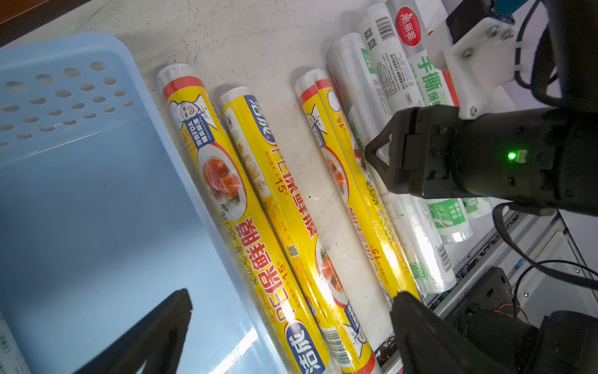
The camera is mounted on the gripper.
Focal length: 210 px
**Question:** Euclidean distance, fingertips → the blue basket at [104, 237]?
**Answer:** about 195 millimetres

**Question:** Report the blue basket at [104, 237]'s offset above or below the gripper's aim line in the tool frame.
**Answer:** down: 37 millimetres

